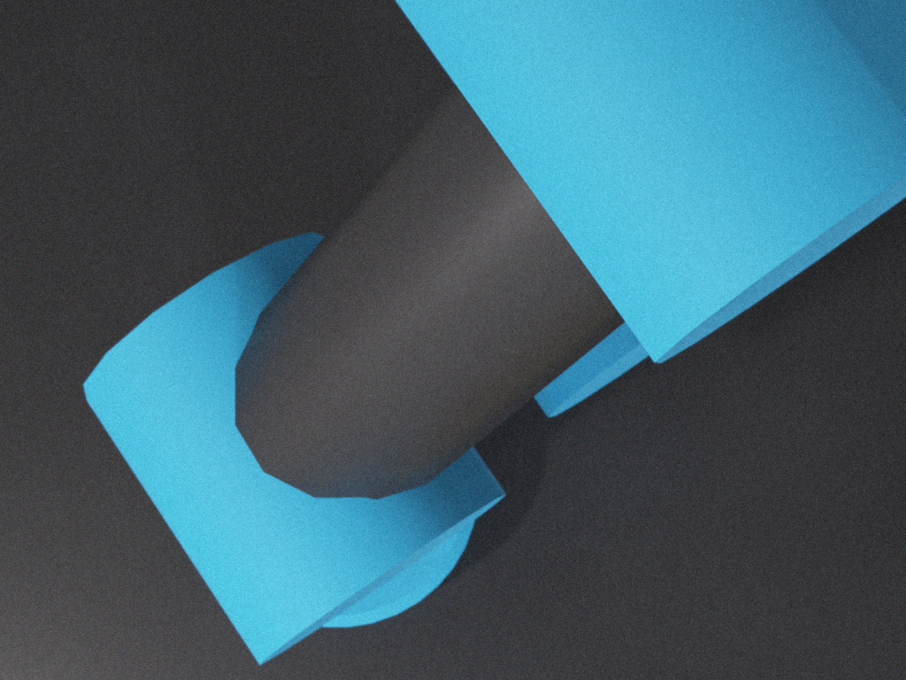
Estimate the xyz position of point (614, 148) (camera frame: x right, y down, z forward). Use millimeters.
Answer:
(25, -30, 244)

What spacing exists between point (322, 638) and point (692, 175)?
14.27 inches

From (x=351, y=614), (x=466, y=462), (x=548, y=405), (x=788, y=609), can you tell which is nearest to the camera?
(x=466, y=462)

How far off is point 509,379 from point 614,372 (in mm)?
148

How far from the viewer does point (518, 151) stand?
0.866ft

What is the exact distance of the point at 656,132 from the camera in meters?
0.24

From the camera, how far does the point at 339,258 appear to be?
1.049 ft

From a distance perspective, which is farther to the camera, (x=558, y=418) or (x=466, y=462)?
(x=558, y=418)

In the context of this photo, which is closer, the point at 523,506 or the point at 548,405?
the point at 548,405

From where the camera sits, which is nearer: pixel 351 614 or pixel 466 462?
pixel 466 462

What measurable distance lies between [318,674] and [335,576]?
0.719ft

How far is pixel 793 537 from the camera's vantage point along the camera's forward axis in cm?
56.8

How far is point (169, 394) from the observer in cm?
36.4

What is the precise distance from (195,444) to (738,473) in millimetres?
268

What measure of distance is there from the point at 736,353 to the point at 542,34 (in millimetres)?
350

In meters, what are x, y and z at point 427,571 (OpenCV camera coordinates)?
(-0.009, 0.080, 0.532)

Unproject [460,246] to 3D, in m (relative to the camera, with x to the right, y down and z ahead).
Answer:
(0.001, -0.017, 0.287)

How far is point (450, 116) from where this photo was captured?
28.6cm

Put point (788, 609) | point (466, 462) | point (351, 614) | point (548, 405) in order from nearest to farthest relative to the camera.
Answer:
1. point (466, 462)
2. point (548, 405)
3. point (351, 614)
4. point (788, 609)

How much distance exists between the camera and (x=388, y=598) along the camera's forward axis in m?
0.53

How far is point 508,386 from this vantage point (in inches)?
12.33

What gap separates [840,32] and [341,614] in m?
0.34

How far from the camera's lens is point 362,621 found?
1.746ft
